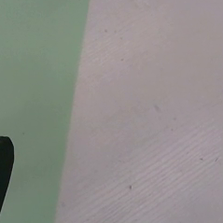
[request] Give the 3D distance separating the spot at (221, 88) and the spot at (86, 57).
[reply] roughly 141 mm
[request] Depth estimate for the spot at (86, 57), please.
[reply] roughly 341 mm
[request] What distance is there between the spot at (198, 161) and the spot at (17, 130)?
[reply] roughly 172 mm
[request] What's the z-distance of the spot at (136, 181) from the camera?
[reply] roughly 338 mm
